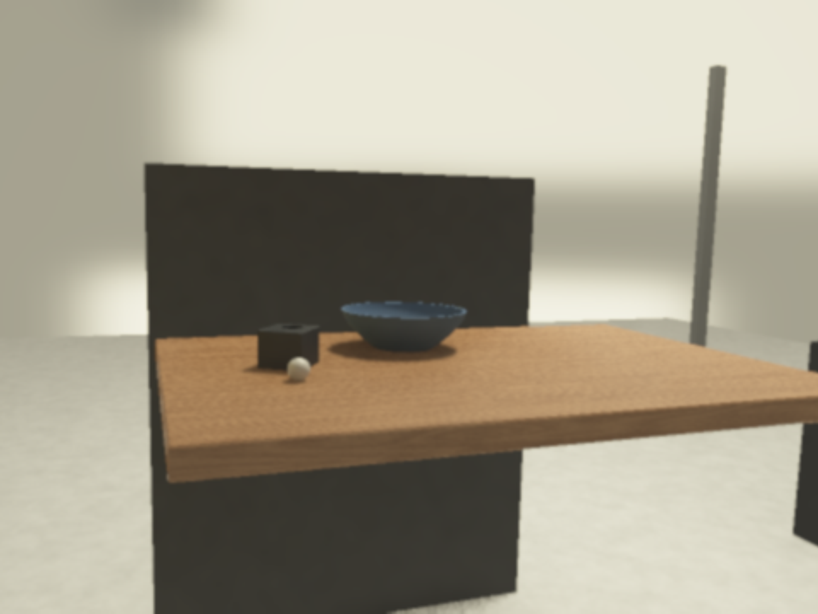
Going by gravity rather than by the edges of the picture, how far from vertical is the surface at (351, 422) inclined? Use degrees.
90
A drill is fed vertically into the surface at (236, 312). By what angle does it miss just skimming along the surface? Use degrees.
0
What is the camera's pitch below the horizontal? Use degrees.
7
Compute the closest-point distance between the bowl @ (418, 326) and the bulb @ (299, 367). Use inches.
5.7
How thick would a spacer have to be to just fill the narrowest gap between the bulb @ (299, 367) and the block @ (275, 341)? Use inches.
0.6
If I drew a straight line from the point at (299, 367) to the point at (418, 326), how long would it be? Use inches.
8.2
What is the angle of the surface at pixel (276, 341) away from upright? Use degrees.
1
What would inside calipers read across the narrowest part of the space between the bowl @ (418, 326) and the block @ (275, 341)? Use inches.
3.0
